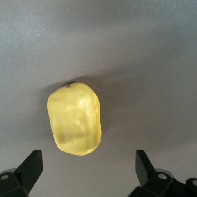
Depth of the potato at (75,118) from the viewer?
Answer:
16.0 cm
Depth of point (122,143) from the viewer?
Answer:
22.6 cm
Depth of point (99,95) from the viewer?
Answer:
19.1 cm
